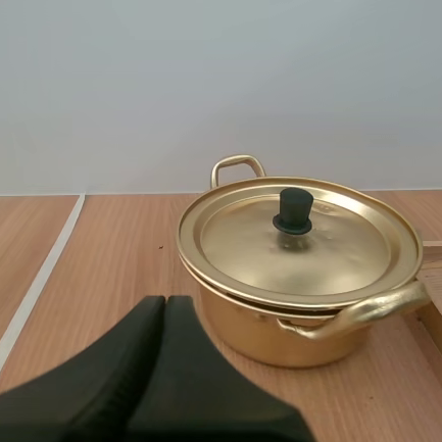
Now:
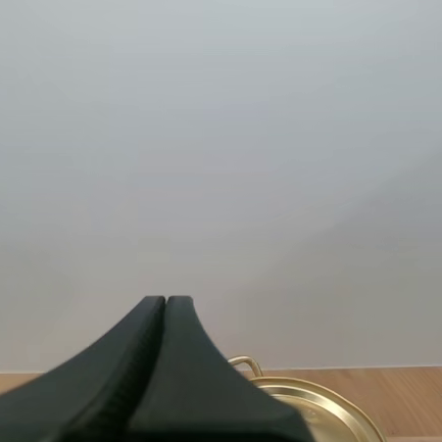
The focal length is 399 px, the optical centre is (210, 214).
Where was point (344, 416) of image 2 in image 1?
[364, 211]
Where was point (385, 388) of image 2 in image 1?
[400, 207]
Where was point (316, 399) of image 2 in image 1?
[331, 197]
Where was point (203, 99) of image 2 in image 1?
out of view
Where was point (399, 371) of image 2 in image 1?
[415, 192]
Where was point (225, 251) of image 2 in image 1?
[223, 40]
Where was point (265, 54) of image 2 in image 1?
out of view
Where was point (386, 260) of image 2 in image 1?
[420, 55]
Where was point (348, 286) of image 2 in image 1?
[370, 89]
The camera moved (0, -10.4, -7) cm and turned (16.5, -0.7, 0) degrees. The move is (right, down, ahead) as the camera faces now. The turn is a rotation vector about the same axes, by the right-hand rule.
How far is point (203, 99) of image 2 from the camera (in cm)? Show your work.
Match in image 1: out of view, so can't triangulate
Depth by eye ~ 45.7 cm
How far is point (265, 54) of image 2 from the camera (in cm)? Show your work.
Match in image 1: out of view, so can't triangulate
Depth by eye ~ 44.3 cm
